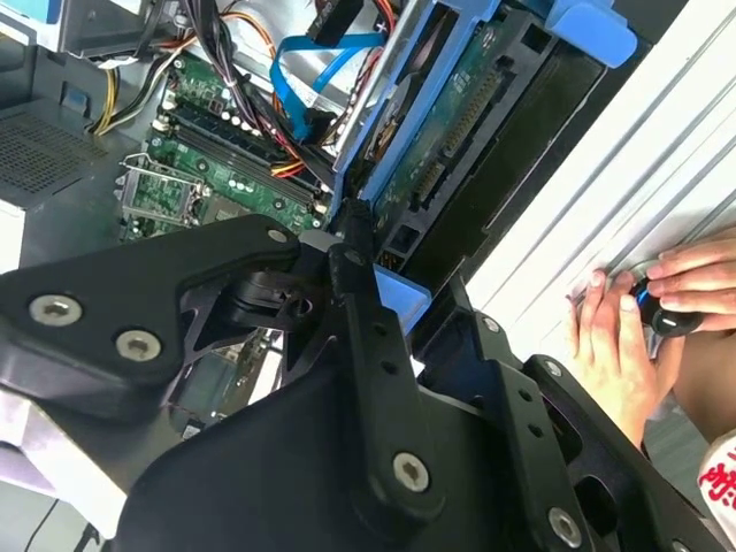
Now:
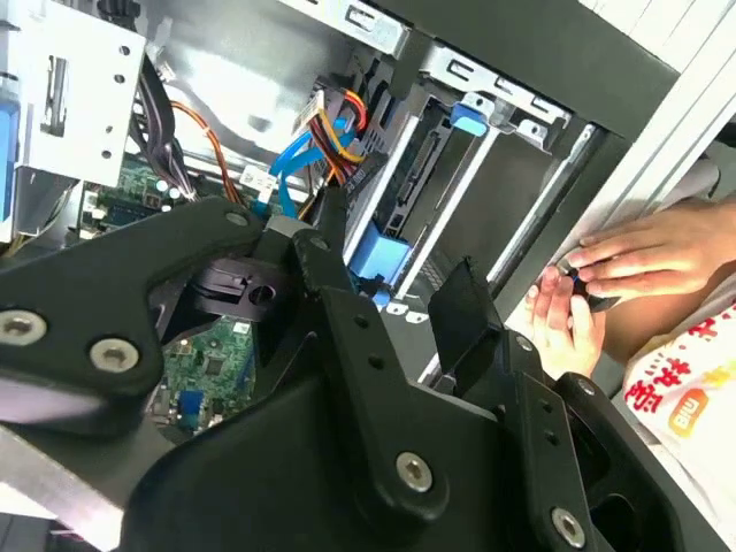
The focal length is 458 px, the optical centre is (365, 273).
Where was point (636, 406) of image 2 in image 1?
[712, 494]
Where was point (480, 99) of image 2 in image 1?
out of view
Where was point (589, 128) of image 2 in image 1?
hidden
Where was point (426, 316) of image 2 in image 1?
hidden
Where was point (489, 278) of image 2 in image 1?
hidden
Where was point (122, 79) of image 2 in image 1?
out of view
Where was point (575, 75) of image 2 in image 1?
out of view
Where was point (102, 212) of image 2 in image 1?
[172, 105]
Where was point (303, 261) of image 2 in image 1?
on the gripper
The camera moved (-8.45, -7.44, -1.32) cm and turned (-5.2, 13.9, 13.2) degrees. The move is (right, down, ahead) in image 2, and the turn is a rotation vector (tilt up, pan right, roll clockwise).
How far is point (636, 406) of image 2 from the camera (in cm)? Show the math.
Match in image 1: (712, 494)
Lens distortion: small
Without the rotation = (712, 494) rotated by (5.2, -13.9, -13.2) degrees = (584, 360)
Shift in x = 584 - 636 = -52 px
Pixels from centre = 584 - 365 = 219 px
Depth = (focal length * move right - pixels from centre * move ahead) / shift = (458 * (-8.45) - 219 * (-1.32)) / (-52) = (-3870.1 - (-289.08)) / (-52) = -3581.02 / (-52) = 68.9 cm
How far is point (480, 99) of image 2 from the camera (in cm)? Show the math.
Match in image 1: out of view, so can't triangulate
Depth by eye ≈ 20.8 cm
